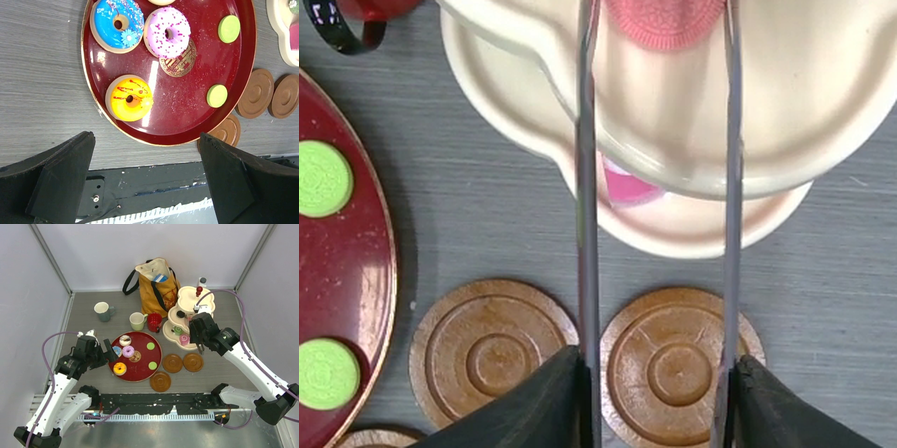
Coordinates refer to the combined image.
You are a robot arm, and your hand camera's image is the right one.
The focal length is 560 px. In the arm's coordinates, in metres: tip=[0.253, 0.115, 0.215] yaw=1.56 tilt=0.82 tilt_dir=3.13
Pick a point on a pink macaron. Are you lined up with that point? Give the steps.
Pink macaron: pixel (665, 2)
Where the gripper would land, going straight down: (661, 309)
Gap right in the image ≈ 0.001 m
Gap up in the image ≈ 0.122 m
Image right, in the arm's axes = (cos(yaw), sin(yaw)) = (cos(1.56), sin(1.56)) = (0.011, 1.000)
Image up, in the arm's axes = (-sin(yaw), cos(yaw)) = (-1.000, 0.011)
Move = gap right × image right + gap up × image up = 0.001 × (0.011, 1.000) + 0.122 × (-1.000, 0.011) = (-0.122, 0.002) m
New position = tip + move = (0.253, 0.115) + (-0.122, 0.002) = (0.131, 0.117) m
Length of the move = √((-0.122)² + 0.002²) = 0.122 m
Lined up (within 0.02 m)? 0.122 ≥ 0.02, so no
